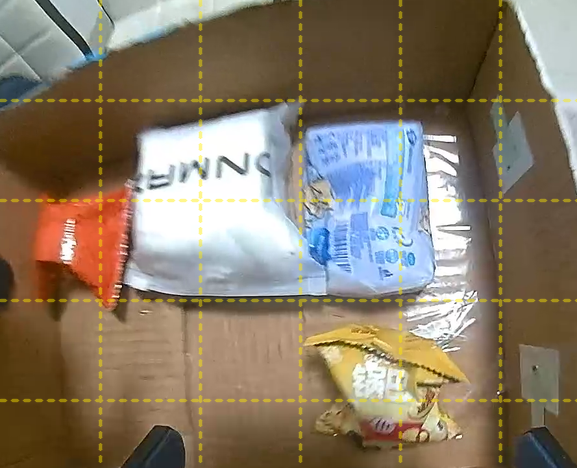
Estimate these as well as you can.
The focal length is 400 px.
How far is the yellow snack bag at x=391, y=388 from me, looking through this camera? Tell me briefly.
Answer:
The camera is 16.6 cm from the yellow snack bag at x=391, y=388.
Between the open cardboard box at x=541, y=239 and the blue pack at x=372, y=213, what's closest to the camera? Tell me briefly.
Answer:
The open cardboard box is nearer.
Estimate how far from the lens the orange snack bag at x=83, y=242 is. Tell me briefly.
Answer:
Depth: 23.8 cm.
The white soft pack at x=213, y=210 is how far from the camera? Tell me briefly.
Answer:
It's roughly 20.1 cm from the lens.
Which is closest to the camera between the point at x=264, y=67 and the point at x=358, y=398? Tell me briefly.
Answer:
The point at x=358, y=398, it seems.
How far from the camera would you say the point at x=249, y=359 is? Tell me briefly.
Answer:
Roughly 23.4 cm.
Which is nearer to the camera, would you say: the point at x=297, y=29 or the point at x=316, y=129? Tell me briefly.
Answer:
The point at x=297, y=29 is closest.
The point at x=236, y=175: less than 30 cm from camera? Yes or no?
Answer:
yes
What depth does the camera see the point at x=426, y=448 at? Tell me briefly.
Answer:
Maybe 19.6 cm.
